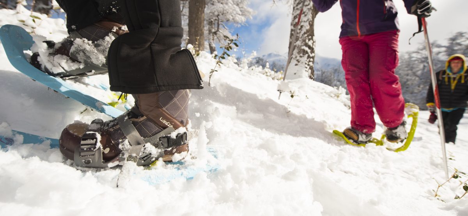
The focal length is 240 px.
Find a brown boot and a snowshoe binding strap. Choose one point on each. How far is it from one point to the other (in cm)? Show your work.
Brown boot: at (123, 138), depth: about 54.2 cm
Snowshoe binding strap: at (153, 141), depth: about 55.9 cm
Gap in the image plane: about 6.3 cm
Depth gap = 55.9 - 54.2 = 1.7 cm
Straight-line distance = sqrt(gap in the image plane^2 + depth gap^2) = sqrt(6.3^2 + 1.7^2) = 6.5 cm
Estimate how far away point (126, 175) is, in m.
0.49
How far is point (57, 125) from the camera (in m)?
0.65
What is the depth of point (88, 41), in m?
0.65
